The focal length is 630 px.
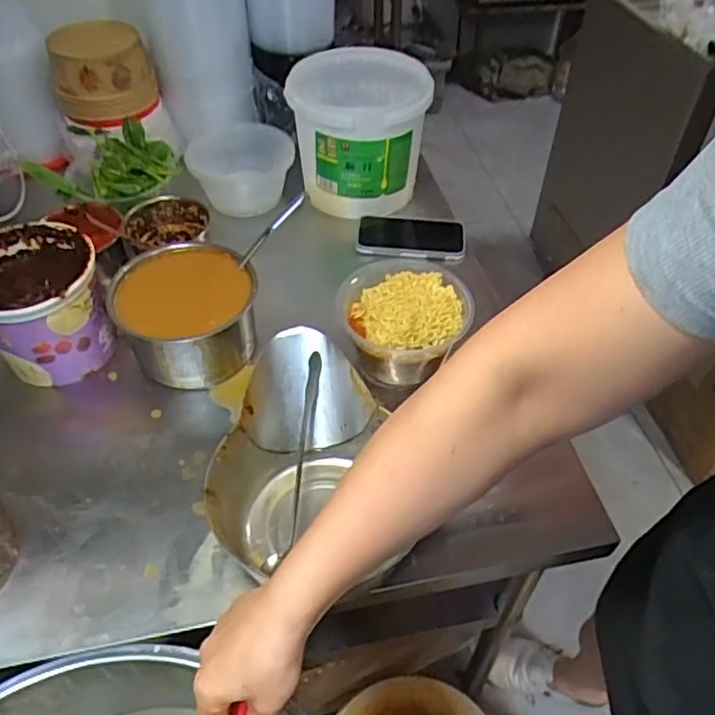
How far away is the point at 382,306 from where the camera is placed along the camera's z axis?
75.8 cm

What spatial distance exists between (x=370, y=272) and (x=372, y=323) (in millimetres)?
75

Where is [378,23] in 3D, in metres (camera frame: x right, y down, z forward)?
(0.077, -1.233, 2.338)

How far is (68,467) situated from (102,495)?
0.238ft

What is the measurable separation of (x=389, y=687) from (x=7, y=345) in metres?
0.771

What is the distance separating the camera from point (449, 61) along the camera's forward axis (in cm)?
263.3

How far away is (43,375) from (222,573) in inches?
13.79

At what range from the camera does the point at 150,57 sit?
1.171 metres

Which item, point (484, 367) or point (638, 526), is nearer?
point (484, 367)

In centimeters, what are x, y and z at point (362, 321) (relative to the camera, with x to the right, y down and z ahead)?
(0.6, -4.4, 78.2)

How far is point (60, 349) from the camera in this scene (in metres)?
0.762

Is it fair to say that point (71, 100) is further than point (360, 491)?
Yes

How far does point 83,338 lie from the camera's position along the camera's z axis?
76.9 cm

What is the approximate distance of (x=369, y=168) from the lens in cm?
92.3

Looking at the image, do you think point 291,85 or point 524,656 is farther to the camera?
point 524,656

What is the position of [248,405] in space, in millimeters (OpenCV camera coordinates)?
(-113, 50, 661)

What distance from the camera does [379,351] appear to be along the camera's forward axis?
0.737 meters

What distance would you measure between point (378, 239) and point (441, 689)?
0.741 metres

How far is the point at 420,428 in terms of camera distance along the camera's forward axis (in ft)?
1.232

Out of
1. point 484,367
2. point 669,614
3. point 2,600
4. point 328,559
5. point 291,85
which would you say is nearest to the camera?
point 484,367

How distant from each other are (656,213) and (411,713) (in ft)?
3.658

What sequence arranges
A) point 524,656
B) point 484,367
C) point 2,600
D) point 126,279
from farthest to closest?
point 524,656 > point 126,279 > point 2,600 > point 484,367

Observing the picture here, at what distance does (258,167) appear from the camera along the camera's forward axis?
3.709 ft
